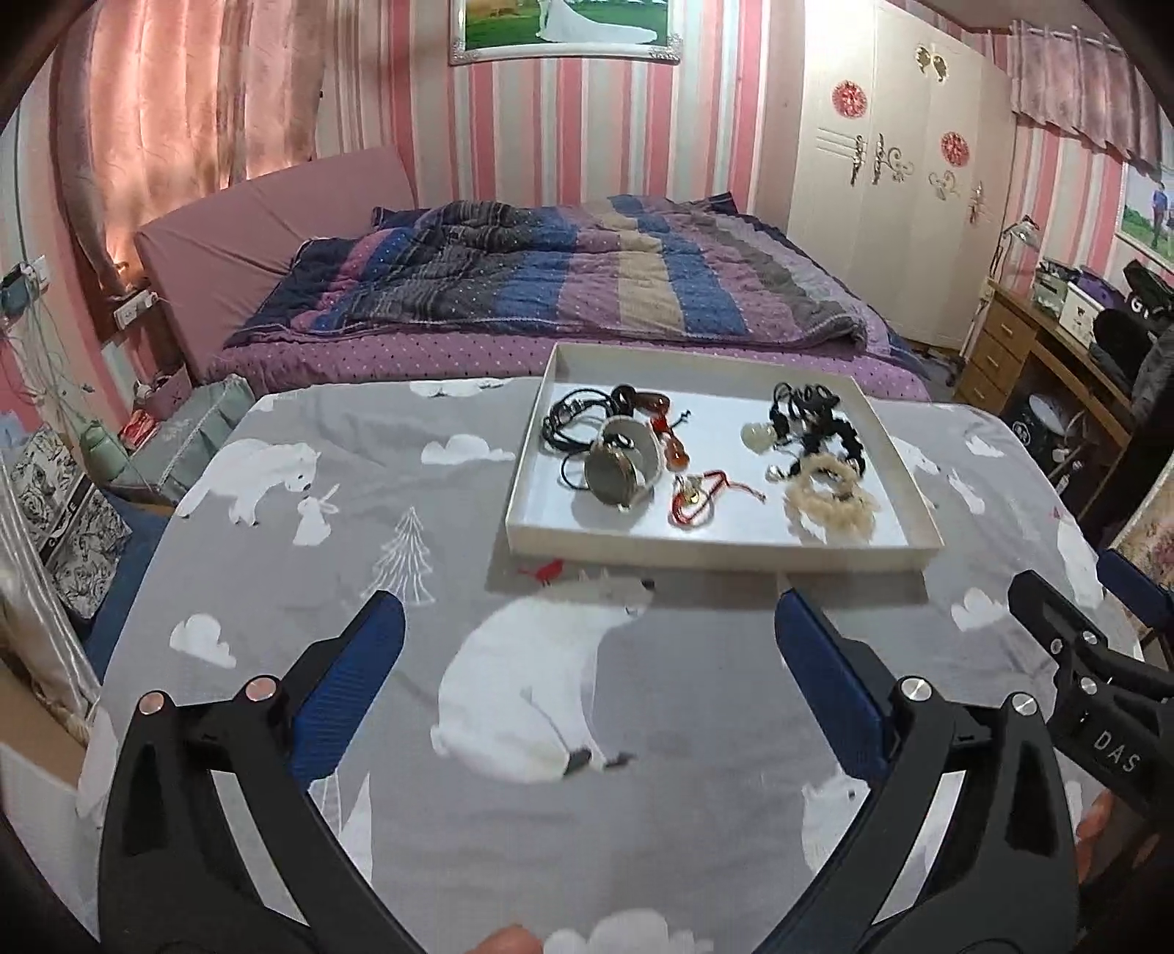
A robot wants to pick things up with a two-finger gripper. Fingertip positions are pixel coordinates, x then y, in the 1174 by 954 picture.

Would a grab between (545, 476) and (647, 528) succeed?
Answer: No

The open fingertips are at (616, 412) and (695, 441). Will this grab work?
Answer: No

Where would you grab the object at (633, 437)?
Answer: [[568, 456], [665, 506]]

